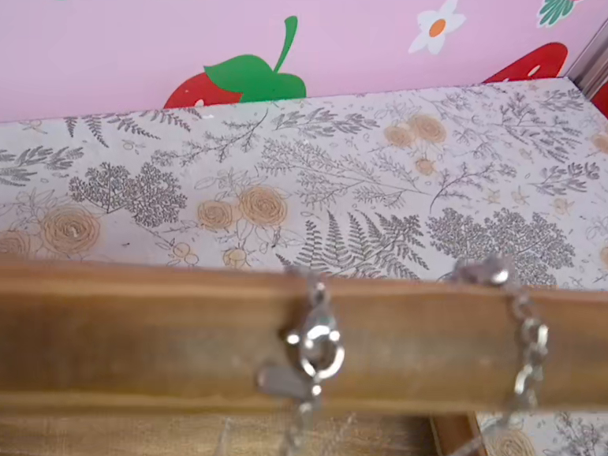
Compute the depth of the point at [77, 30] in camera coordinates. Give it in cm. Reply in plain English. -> Relative to the camera, the point at [77, 30] sits at a depth of 38.7 cm.
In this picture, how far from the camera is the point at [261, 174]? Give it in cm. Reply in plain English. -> The point at [261, 174] lies at roughly 43.3 cm from the camera.
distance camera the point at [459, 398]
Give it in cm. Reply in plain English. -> In this image, the depth of the point at [459, 398] is roughly 6.9 cm.
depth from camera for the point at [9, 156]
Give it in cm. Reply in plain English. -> The point at [9, 156] is at a depth of 37.2 cm.
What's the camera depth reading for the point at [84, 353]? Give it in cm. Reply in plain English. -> In camera coordinates, the point at [84, 353] has a depth of 5.4 cm.
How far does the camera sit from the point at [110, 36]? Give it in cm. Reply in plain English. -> Seen from the camera, the point at [110, 36] lies at a depth of 40.2 cm.
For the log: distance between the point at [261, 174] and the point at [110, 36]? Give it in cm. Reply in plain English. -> In the real scene, the point at [261, 174] and the point at [110, 36] are separated by 15.3 cm, point to point.
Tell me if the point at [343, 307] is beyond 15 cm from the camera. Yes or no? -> No
